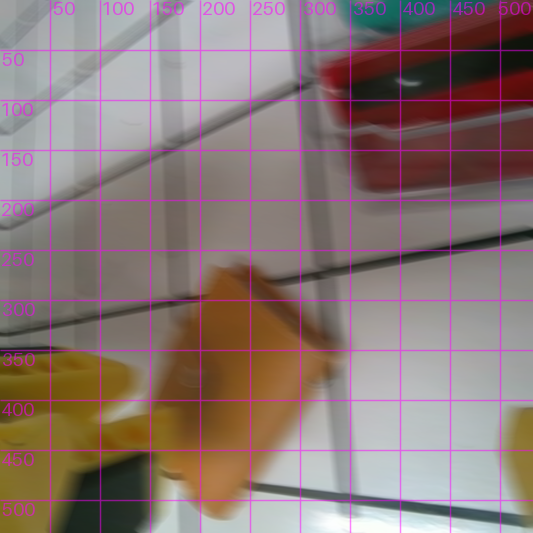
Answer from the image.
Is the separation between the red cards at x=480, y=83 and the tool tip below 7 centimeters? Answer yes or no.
no
